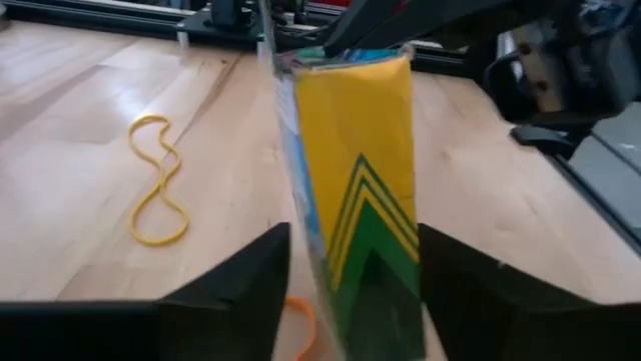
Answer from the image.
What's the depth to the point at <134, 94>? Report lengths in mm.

Roughly 310 millimetres

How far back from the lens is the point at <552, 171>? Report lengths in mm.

Roughly 290 millimetres

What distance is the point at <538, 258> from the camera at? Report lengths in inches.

Roughly 8.0 inches

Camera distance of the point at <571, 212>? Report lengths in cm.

Roughly 24.6 centimetres

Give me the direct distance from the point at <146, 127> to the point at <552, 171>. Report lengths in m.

Roughly 0.355 metres

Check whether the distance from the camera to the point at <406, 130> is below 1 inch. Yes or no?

No

